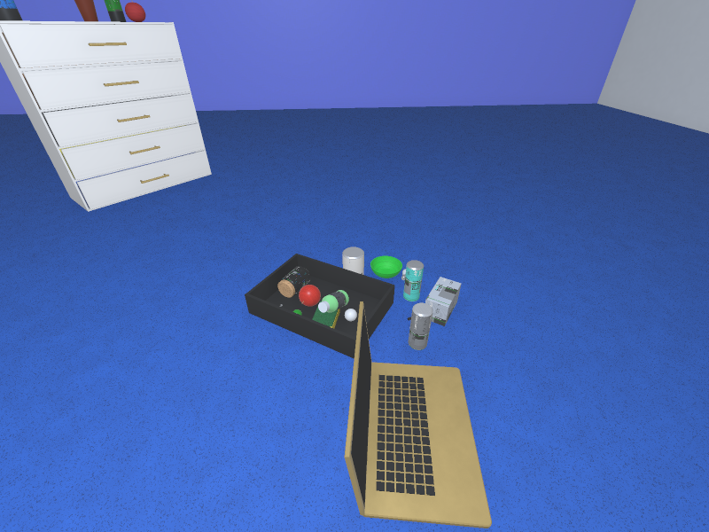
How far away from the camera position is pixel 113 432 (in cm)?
74.9

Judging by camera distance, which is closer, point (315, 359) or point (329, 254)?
point (315, 359)

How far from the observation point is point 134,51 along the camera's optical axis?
1551mm

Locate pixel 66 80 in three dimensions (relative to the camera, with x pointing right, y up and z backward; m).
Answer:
(-1.203, 0.774, -1.411)

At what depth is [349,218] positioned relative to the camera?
1588 mm

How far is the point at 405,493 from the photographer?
2.099ft

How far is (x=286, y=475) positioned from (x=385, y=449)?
0.205 m

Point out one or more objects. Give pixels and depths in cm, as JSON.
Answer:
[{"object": "laptop", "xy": [412, 442], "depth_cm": 71.8}, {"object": "can", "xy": [413, 280], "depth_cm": 105.1}, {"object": "box", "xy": [443, 300], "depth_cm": 99.3}]

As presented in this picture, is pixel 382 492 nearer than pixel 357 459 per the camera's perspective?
No

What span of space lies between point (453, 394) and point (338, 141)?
7.507ft

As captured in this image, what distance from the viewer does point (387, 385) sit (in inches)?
32.77

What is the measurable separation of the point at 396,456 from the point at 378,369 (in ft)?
0.716

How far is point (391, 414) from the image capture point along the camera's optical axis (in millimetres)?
769

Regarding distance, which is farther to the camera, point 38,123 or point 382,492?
point 38,123

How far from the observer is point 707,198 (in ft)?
5.827

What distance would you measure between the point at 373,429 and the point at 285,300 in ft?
1.693

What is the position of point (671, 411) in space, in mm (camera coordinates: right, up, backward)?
(738, -340, -788)

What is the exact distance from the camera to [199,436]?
741 mm
